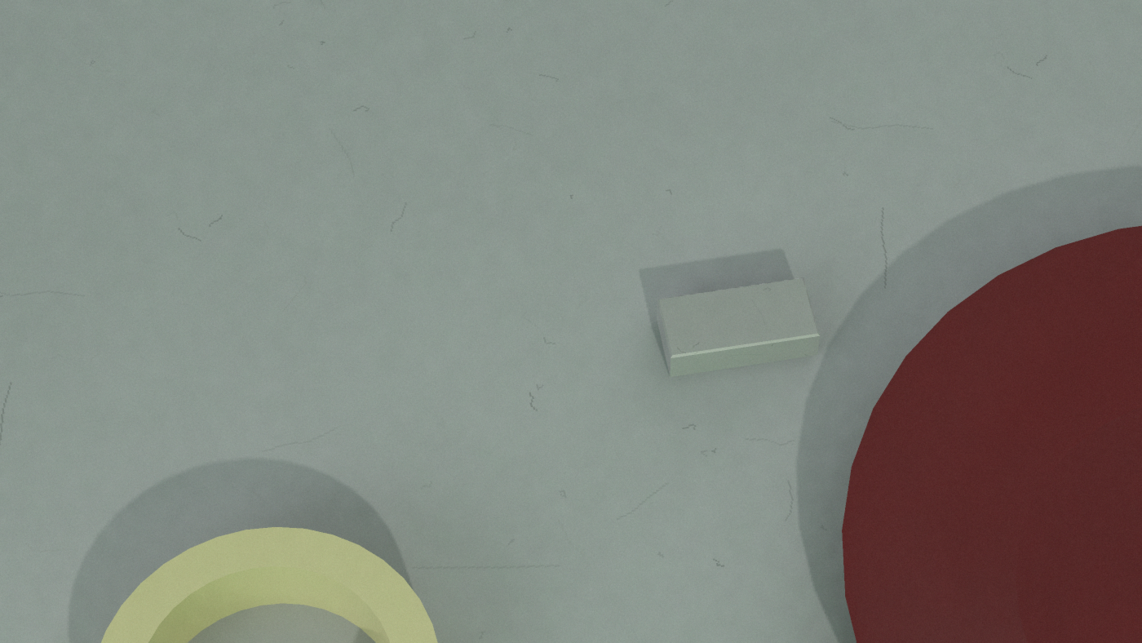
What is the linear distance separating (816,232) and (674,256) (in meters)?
0.050

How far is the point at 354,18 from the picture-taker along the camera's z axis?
0.867 metres

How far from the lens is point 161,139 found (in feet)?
2.743

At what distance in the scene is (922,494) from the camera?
73.2cm

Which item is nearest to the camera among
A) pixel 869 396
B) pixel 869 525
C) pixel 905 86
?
pixel 869 525

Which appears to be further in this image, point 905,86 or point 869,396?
point 905,86

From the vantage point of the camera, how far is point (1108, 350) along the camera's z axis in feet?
2.519

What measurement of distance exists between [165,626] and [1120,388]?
1.028 ft

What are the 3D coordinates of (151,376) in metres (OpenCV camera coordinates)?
(-0.139, 0.018, 0.779)

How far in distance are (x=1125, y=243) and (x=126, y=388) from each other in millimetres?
333

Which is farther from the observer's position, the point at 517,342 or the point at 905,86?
the point at 905,86

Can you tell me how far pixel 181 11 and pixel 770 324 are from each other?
10.17 inches

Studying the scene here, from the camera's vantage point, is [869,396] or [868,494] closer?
[868,494]

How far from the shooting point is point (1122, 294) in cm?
77.2

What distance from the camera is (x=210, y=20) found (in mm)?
867

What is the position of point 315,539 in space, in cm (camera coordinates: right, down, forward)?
(-7.8, 6.6, 71.6)

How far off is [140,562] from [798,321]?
0.740ft

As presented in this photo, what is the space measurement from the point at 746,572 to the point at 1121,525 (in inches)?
4.67

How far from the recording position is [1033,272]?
2.525 ft

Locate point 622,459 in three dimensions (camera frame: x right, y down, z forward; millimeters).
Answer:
(17, 45, 759)

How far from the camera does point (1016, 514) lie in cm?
74.0

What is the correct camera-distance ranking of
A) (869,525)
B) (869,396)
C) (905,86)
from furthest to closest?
(905,86) > (869,396) > (869,525)

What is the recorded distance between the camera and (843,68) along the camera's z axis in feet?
2.789
